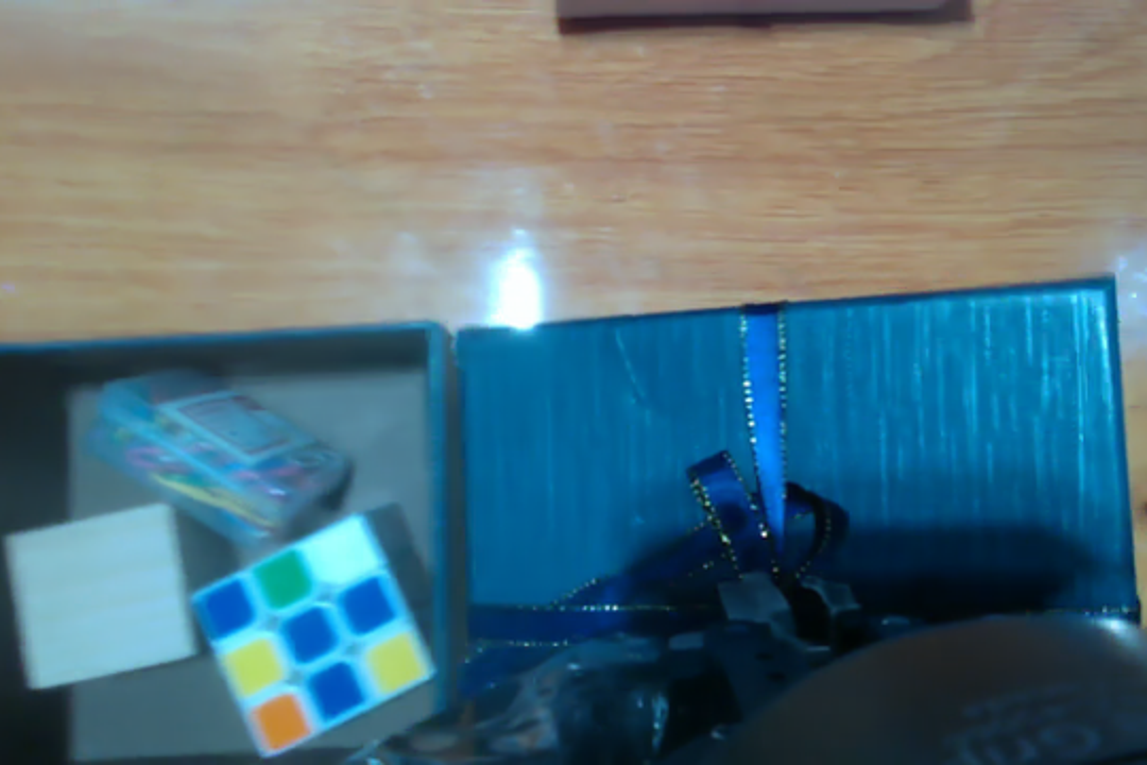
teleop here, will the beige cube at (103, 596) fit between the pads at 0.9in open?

no

